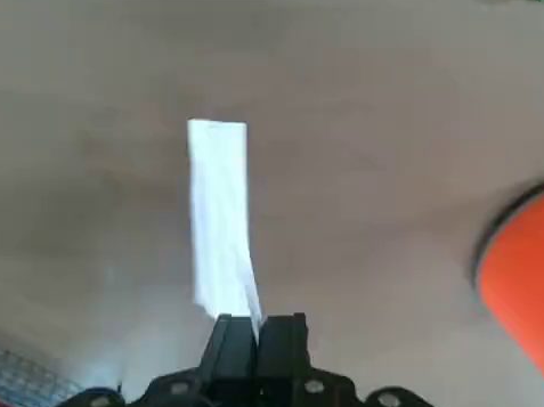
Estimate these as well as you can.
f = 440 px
Euclidean pixel x=415, y=328–pixel x=350, y=140 (centimeters) = 26
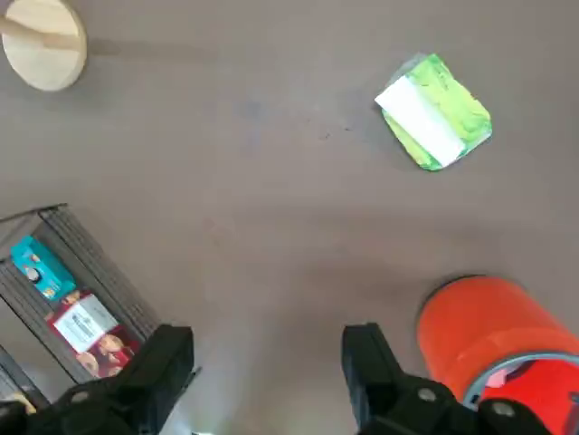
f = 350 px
Euclidean the bright-green pack seen at x=434, y=111–the orange bin seen at x=488, y=336 (centimeters) = 28
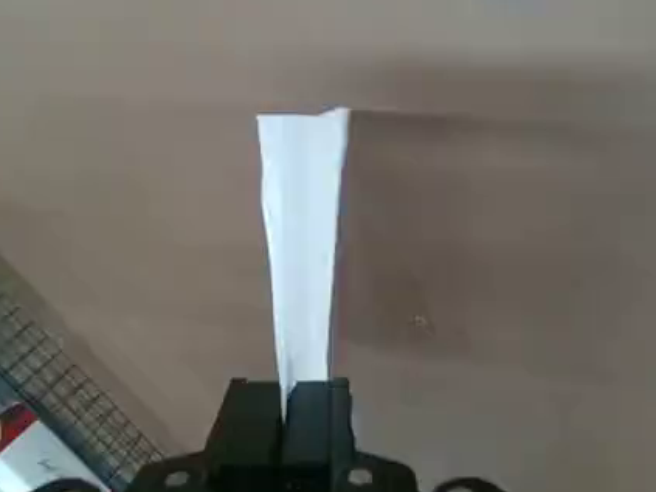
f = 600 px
Euclidean pixel x=84, y=154–pixel x=472, y=289 (centimeters) = 23
